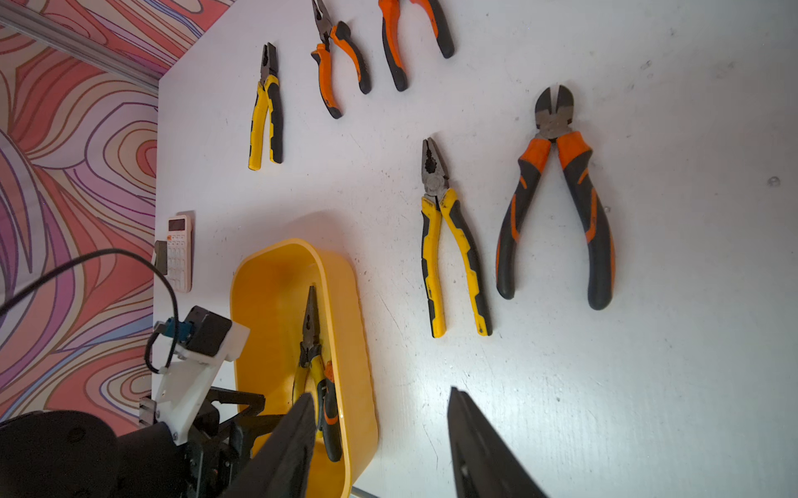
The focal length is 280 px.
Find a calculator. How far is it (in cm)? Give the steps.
Pixel: (178, 237)
Endpoints: (178, 291), (179, 215)
Apparent size = sqrt((179 - 178)^2 + (291 - 215)^2) = 76 px
True size ≈ 13.8 cm
Distance = focal length * true size / apparent size = 280 * 13.8 / 76 = 50.8 cm
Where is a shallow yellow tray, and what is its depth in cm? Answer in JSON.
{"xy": [275, 275], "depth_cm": 37.8}
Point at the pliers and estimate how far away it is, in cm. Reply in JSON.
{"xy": [552, 123], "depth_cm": 21.6}
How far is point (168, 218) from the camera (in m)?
0.567
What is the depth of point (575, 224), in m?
0.217
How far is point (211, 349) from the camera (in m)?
0.241
